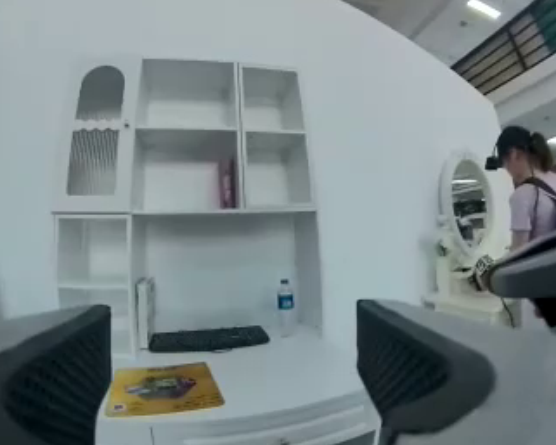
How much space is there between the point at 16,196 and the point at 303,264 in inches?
55.97

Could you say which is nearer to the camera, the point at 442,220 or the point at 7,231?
the point at 7,231

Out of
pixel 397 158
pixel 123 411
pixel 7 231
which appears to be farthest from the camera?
pixel 397 158

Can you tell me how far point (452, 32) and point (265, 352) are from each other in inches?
269.81

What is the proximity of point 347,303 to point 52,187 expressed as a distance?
4.478 ft

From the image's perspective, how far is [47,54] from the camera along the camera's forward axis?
92.3cm

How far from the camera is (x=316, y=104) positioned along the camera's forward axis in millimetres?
1318

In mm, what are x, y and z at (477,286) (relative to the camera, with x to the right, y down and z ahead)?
(1081, 371, 1280)

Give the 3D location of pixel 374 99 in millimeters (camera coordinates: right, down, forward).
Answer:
(604, -723, 1444)

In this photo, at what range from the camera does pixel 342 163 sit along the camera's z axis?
4.381ft

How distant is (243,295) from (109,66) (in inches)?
44.87

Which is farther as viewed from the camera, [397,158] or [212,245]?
[397,158]

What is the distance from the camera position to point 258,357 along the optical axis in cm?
87.1

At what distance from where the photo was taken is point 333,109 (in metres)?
1.347

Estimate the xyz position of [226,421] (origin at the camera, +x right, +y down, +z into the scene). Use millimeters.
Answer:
(-104, 461, 530)

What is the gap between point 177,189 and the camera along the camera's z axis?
109.1 centimetres

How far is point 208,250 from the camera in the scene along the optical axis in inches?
45.50

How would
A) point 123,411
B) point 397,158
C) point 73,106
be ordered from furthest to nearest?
point 397,158, point 73,106, point 123,411

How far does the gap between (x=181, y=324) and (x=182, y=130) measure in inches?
32.91

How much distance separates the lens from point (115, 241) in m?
1.038

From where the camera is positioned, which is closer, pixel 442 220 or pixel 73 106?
pixel 73 106

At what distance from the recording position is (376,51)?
4.930ft

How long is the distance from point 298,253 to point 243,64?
2.875ft
